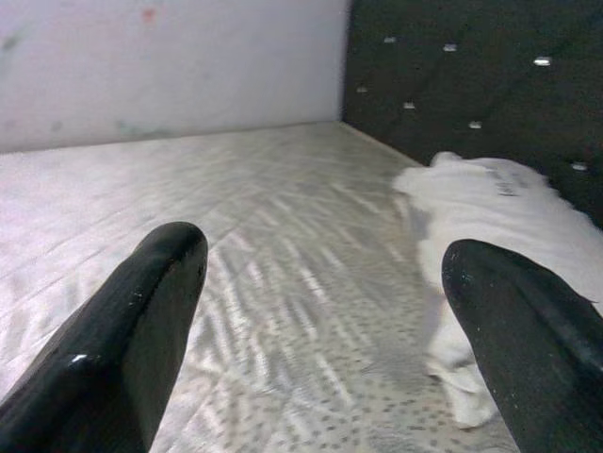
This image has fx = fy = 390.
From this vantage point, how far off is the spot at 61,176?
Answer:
107.6 cm
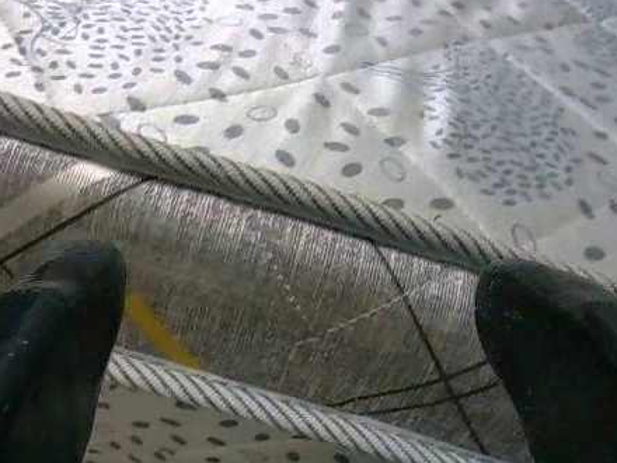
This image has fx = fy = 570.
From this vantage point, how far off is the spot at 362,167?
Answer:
20.3 cm
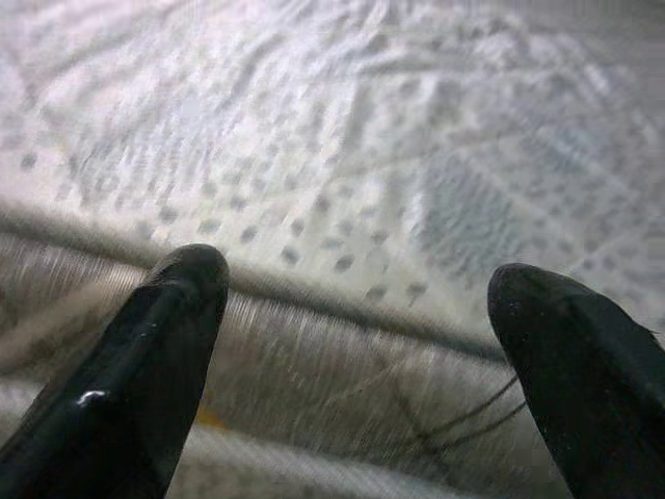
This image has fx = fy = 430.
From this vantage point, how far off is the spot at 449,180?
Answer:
25.0 cm
